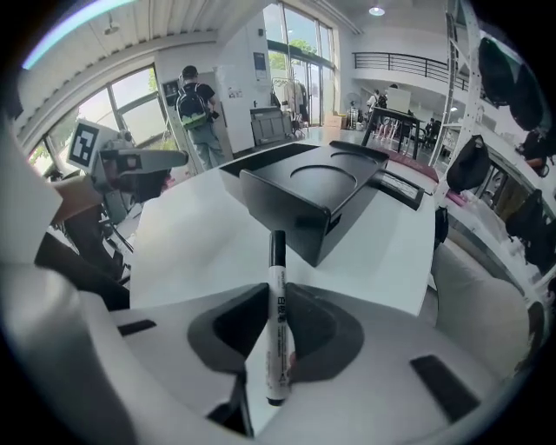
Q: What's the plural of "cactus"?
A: The plural is "cacti", though "cactuses" is also accepted.
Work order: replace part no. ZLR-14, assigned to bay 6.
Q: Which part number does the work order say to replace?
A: The work order says to replace part no. ZLR-14.
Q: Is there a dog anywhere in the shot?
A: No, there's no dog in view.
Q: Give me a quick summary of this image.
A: A fisheye view shows a gripper holding a black and white marker above a white table with a black tray-like container on it, in a bright workshop with a few people in the background.
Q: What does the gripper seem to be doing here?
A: It seems to be picking up or placing a marker pen.
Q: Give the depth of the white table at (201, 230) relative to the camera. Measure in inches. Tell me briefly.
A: It's about 8.2 inches away.
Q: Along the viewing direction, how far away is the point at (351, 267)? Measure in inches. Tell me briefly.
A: Depth: 5.5 inches.
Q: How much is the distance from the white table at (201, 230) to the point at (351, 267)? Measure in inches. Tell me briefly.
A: I'd say 9.2 inches.
